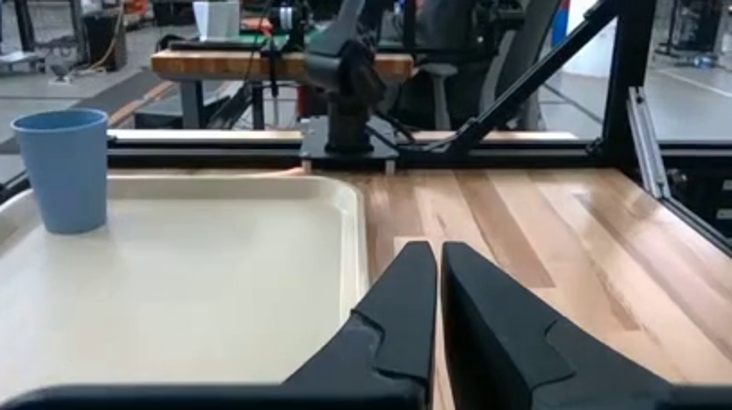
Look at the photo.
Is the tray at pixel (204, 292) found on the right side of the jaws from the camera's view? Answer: no
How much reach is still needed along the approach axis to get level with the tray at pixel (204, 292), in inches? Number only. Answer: 12.2
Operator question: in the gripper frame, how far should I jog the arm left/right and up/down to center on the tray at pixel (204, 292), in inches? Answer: left 6.6, then down 7.8
